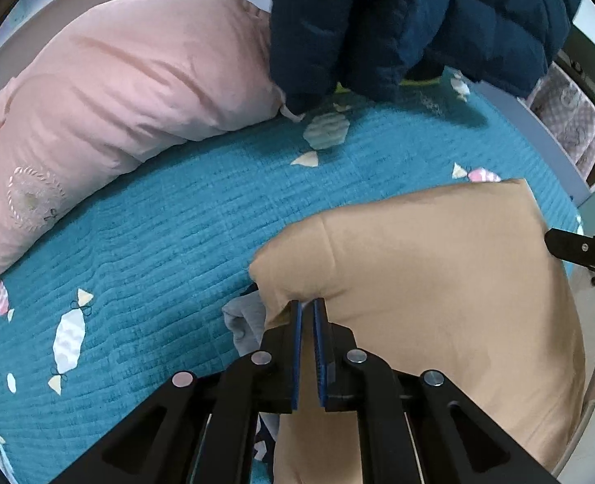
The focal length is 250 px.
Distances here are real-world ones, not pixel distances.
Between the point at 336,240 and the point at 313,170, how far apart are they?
0.242 meters

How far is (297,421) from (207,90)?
28.9 cm

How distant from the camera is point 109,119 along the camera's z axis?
184 millimetres

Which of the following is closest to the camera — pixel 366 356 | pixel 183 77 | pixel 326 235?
pixel 366 356

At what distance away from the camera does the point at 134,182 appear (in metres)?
0.301

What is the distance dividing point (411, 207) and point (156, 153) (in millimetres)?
303

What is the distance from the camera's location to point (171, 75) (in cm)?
19.2

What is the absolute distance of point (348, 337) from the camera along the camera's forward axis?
0.086 m

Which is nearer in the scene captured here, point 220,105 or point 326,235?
point 326,235

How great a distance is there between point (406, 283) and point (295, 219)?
0.646 feet

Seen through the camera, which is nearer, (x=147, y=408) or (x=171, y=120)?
(x=147, y=408)

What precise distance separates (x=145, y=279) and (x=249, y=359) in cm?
23.8

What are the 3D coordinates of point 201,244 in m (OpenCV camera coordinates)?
(-0.108, 0.002, 0.268)

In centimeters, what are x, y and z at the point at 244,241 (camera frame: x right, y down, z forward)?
(-5.9, -0.1, 27.2)

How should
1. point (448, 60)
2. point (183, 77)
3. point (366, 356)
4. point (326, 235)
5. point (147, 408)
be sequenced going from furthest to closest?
point (448, 60) → point (183, 77) → point (326, 235) → point (366, 356) → point (147, 408)

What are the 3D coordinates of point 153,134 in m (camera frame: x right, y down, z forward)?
(-0.163, -0.121, 0.229)

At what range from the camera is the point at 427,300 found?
0.100 meters

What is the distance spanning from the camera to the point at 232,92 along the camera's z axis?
23.4cm

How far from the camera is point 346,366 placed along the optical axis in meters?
0.072

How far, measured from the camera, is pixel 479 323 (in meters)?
0.100

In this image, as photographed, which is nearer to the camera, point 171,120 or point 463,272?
point 463,272

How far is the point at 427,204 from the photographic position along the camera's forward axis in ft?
0.341

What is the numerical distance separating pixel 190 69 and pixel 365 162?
10.01 inches
